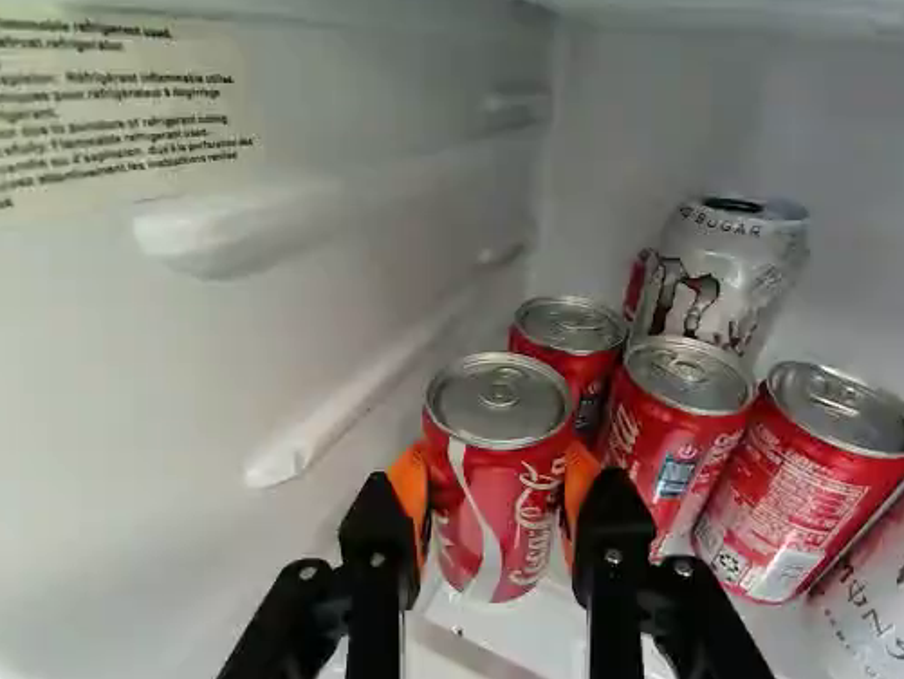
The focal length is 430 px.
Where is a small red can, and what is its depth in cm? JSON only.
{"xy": [684, 392], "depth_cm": 16.9}
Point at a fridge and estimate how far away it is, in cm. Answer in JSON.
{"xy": [183, 309], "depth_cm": 11.2}
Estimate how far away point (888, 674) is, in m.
0.15
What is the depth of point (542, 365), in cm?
16.9
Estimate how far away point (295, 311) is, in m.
0.15
